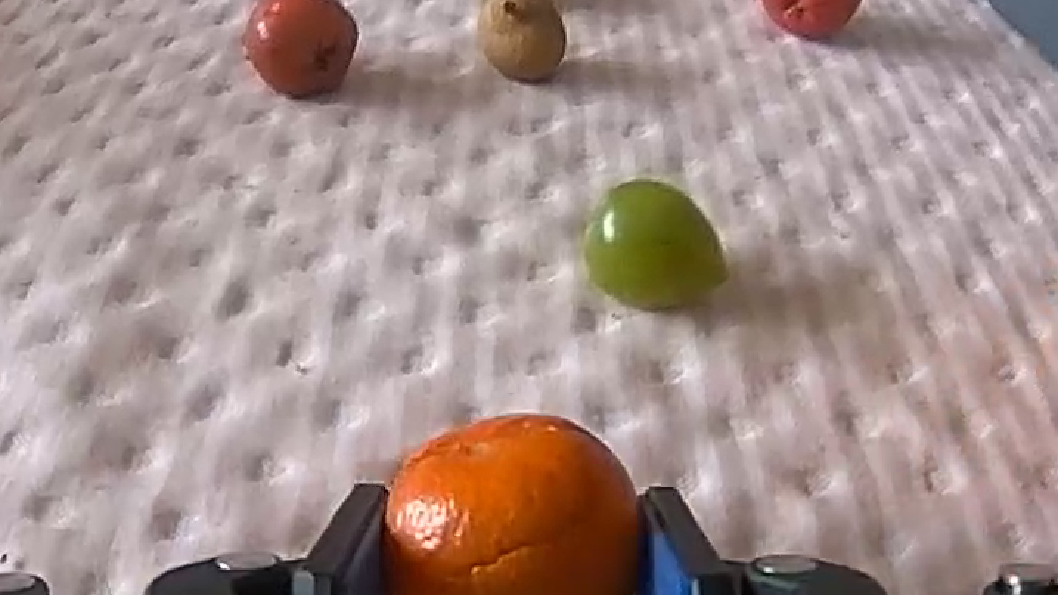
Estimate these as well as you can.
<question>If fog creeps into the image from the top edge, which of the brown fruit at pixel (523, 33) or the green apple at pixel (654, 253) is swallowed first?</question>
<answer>The brown fruit.</answer>
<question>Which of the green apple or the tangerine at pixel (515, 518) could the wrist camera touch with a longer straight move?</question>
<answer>The green apple.</answer>
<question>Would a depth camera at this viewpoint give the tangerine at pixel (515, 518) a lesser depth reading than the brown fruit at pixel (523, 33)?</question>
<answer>Yes.</answer>
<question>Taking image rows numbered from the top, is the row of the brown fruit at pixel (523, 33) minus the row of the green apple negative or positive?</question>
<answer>Negative.</answer>
